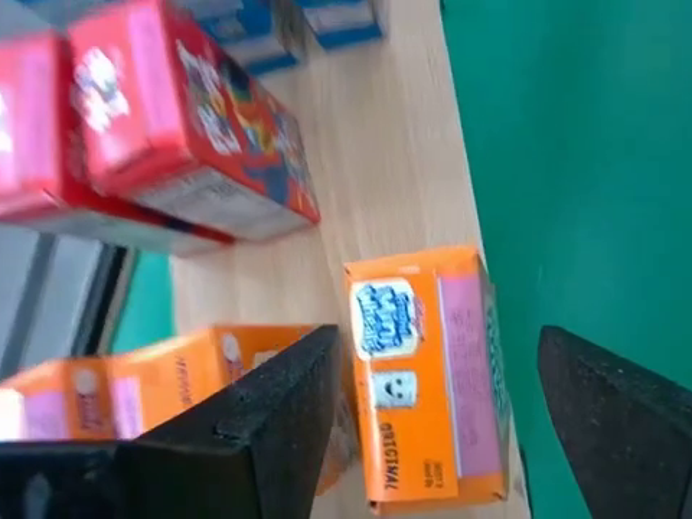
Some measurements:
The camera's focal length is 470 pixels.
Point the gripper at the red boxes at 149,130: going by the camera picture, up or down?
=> up
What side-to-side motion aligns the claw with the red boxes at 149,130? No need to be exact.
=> 0.10 metres to the left
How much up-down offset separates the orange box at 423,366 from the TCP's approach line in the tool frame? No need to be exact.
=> 0.02 metres down
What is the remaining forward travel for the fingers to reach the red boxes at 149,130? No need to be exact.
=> 0.07 metres
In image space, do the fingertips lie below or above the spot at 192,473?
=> above
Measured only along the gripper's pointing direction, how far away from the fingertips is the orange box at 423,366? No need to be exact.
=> 0.02 metres
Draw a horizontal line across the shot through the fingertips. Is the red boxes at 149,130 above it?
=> yes
